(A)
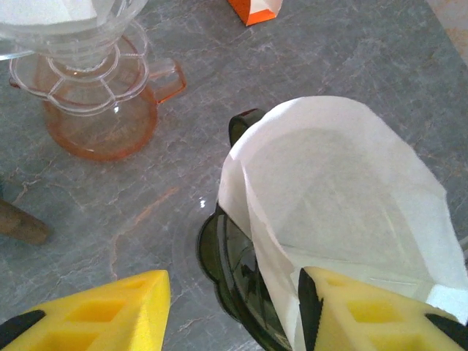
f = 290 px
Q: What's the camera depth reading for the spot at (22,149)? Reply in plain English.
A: I'd estimate 26.7cm.
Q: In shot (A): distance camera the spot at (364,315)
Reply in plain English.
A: Maybe 7.1cm.
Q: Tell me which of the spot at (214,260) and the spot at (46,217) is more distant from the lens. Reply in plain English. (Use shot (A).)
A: My answer is the spot at (46,217).
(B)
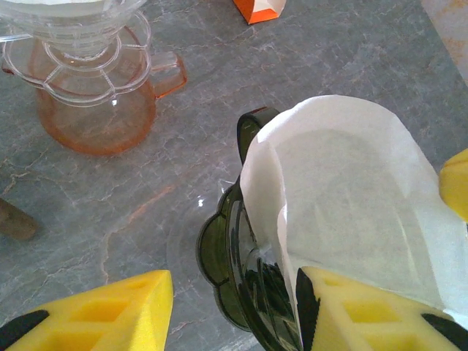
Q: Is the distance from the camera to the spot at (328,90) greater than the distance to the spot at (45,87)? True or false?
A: True
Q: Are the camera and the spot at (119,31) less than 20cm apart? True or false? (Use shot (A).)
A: True
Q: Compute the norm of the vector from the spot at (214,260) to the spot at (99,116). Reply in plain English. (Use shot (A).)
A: I get 20.8cm.
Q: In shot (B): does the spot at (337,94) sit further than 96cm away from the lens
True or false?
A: False
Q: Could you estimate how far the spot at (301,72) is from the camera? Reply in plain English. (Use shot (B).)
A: Approximately 38.0cm.
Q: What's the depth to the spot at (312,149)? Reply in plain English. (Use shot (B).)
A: Somewhere near 12.5cm.
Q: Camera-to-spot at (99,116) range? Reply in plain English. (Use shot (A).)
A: It's roughly 29.5cm from the lens.
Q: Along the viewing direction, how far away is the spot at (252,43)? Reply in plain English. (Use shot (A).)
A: Its depth is about 37.4cm.
